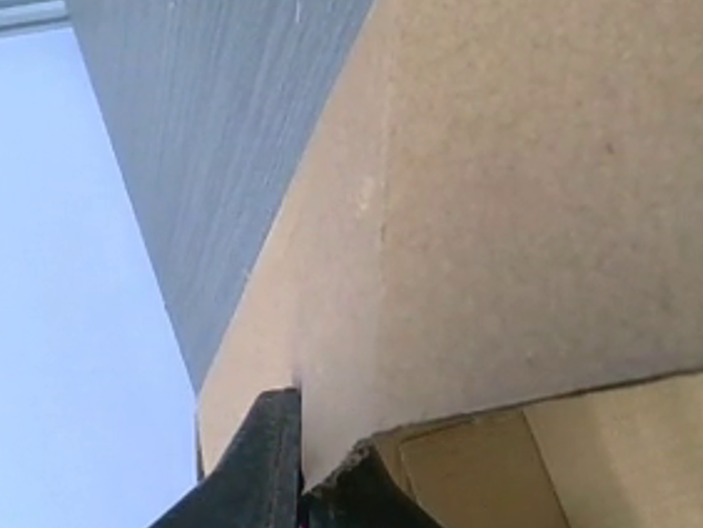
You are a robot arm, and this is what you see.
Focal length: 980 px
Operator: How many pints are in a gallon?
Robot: 8 pints
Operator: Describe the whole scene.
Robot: Brown cardboard fills much of the view, with an edge at the lower right opening onto more tan cardboard. Dark gripper fingers reach in from the bottom, close to the cardboard's corner. On the left are a grey surface with fine streaks and a plain pale blue area.
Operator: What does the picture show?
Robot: It shows a close-up of brown cardboard, with dark gripper fingers at the bottom edge and a grey, streaked surface behind.
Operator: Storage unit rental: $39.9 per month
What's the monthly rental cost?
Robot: The rental costs $39.9 per month.
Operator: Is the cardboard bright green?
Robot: No, the cardboard is brown.
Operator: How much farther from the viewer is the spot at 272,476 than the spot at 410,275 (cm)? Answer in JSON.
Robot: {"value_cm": 2.4}
